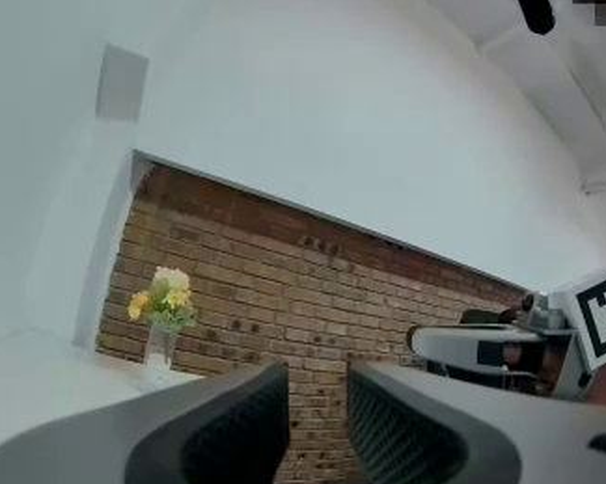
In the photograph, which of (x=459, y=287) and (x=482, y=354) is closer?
(x=482, y=354)

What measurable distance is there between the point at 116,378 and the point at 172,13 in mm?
1062

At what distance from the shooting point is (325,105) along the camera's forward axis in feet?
3.570

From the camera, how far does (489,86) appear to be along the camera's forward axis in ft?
5.150

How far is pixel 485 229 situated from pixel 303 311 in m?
1.147

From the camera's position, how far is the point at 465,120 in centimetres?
142.6

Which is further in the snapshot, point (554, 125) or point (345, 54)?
point (554, 125)

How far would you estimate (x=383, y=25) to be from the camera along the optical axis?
4.053 ft

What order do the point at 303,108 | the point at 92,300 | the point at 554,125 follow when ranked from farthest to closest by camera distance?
the point at 554,125 → the point at 303,108 → the point at 92,300

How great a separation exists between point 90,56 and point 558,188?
3116 millimetres

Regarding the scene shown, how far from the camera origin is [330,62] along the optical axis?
1.108 m

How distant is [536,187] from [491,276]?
0.918 meters

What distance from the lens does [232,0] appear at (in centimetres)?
94.6

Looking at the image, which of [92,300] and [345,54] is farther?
[345,54]

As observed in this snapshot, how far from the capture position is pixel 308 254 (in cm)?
119.4

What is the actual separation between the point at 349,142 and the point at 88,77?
945 millimetres

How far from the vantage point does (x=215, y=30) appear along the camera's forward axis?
0.923 meters

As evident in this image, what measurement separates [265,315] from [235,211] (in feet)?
1.426

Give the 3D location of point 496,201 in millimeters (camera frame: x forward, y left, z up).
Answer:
(1499, -1187, 244)

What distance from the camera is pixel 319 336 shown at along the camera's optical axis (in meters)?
1.196

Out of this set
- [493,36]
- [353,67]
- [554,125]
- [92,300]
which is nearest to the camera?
[92,300]

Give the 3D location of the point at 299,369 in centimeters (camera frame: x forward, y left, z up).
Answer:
(115.6, 1.9, -55.2)

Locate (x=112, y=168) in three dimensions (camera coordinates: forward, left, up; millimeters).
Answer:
(761, 584, 223)
